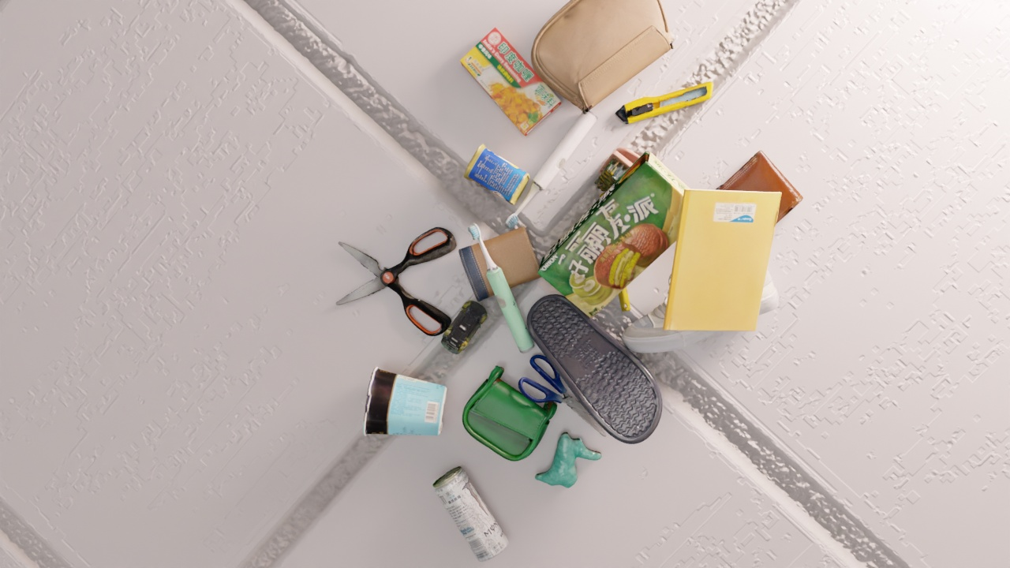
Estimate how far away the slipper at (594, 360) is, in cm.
112.8
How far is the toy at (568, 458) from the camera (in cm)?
116.0
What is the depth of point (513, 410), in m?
1.119
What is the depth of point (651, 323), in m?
1.044
